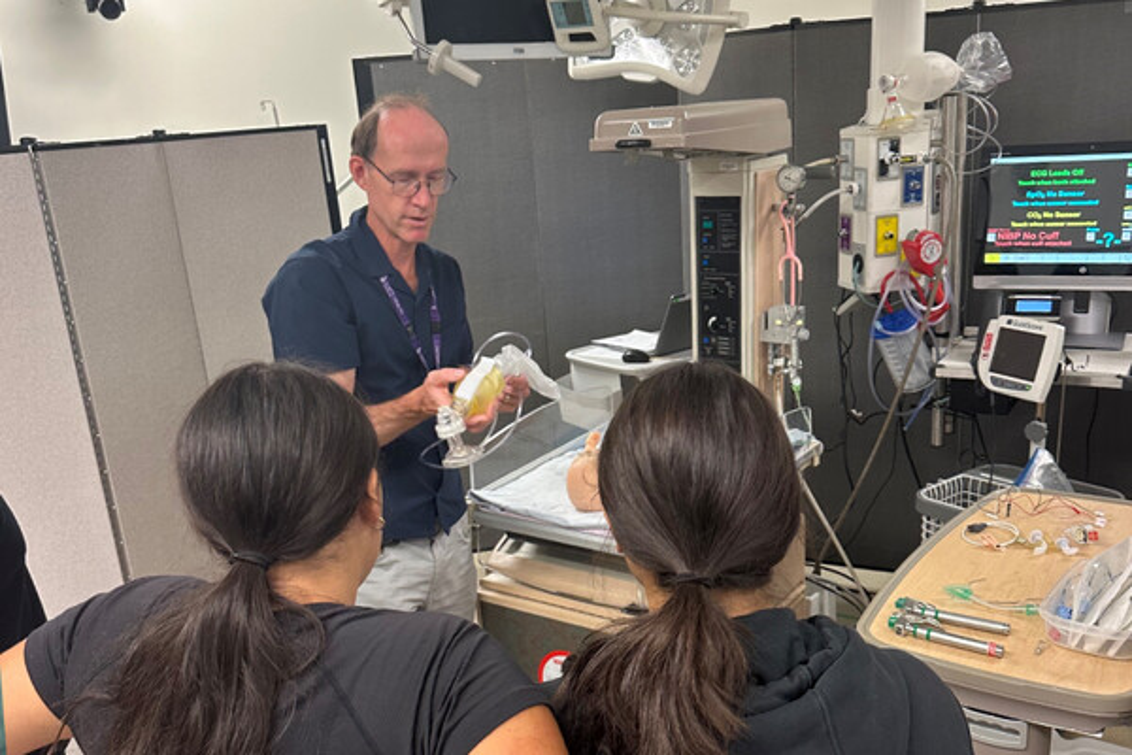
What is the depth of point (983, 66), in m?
2.86
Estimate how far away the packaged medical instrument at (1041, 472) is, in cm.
220.5
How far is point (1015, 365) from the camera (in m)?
2.54
